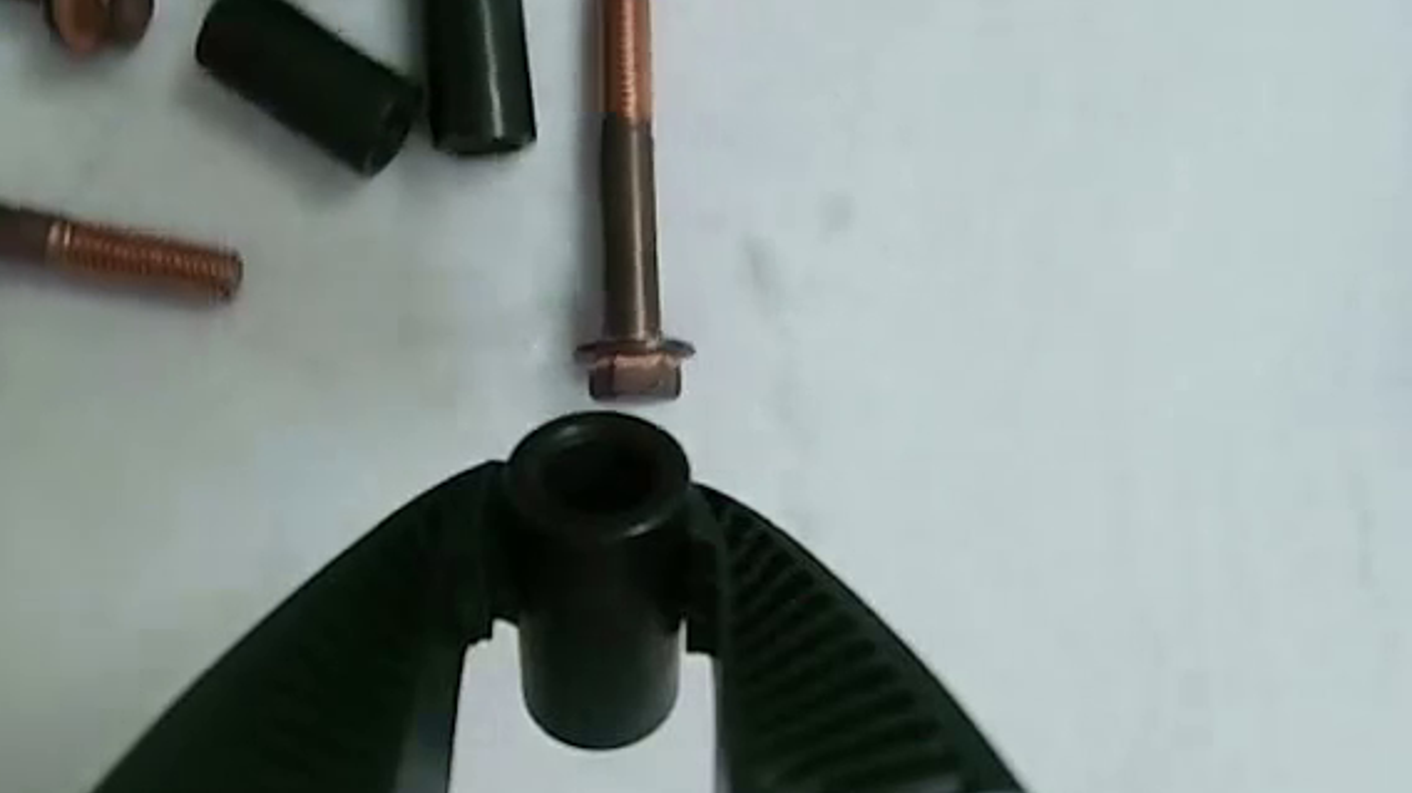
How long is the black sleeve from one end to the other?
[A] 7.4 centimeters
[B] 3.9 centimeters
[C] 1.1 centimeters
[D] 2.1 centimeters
B
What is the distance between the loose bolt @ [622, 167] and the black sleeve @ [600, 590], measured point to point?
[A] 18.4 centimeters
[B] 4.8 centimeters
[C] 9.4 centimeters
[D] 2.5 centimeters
C
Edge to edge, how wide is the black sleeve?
2.0 centimeters
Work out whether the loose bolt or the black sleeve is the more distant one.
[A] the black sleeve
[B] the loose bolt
B
